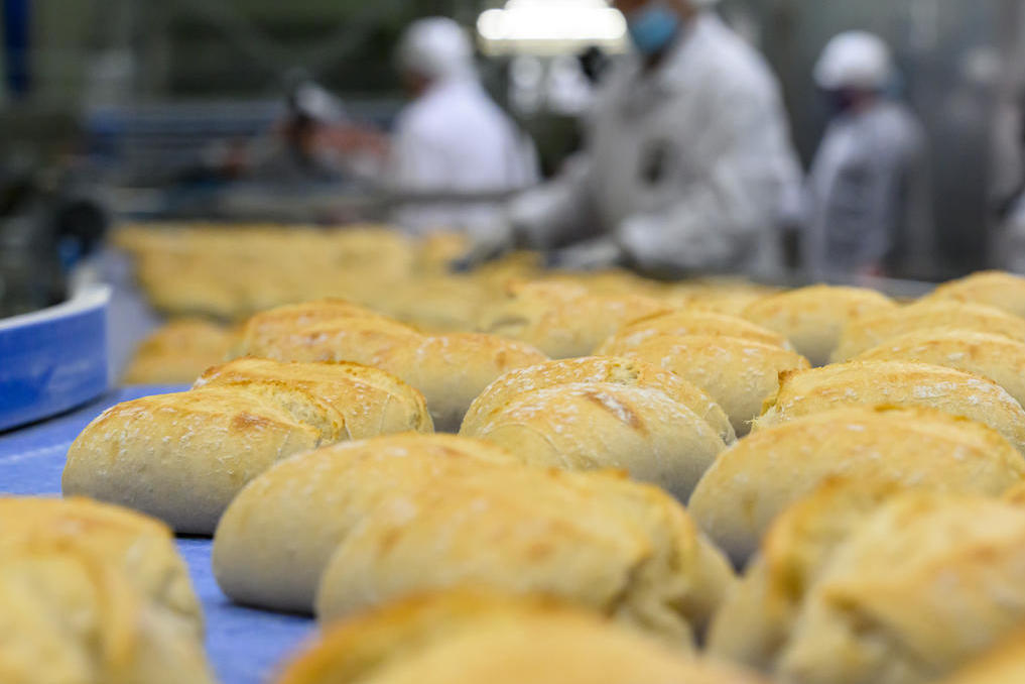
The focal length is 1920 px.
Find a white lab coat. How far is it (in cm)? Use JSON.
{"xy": [679, 163], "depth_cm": 433.0}
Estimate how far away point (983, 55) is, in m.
6.269
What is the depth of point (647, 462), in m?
2.155
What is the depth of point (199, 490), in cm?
217.6
